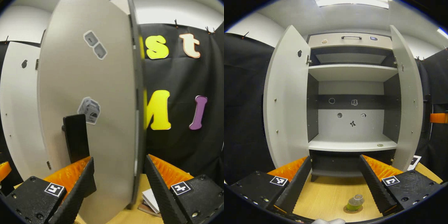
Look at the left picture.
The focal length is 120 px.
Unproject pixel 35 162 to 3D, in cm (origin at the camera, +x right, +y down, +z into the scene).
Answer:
(-40.4, 29.1, 44.7)

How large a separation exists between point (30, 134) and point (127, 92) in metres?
0.502

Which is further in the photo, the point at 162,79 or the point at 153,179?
the point at 162,79

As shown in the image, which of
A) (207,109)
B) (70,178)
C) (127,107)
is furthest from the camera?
(207,109)

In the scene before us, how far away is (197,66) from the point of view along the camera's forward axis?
25.59 inches

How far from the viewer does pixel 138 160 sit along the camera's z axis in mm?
347

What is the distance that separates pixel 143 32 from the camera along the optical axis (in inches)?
29.11

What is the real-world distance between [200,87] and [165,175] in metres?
0.896

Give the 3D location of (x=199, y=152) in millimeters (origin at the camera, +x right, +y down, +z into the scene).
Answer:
(732, 375, 713)

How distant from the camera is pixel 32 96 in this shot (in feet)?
1.557

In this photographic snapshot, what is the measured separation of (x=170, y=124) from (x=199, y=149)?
0.396m

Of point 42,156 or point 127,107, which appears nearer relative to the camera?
point 127,107

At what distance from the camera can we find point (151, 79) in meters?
0.785

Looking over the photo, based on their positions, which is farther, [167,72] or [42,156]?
[167,72]

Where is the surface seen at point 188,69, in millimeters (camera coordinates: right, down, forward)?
(576, -379, 679)

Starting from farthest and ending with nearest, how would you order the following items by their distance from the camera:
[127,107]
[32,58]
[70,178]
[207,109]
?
[207,109], [32,58], [127,107], [70,178]

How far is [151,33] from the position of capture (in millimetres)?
718

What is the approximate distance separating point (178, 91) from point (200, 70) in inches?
12.45

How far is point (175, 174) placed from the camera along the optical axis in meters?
0.086

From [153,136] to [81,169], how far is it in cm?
80.9

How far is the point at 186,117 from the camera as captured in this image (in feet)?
2.420

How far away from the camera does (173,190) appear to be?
58mm
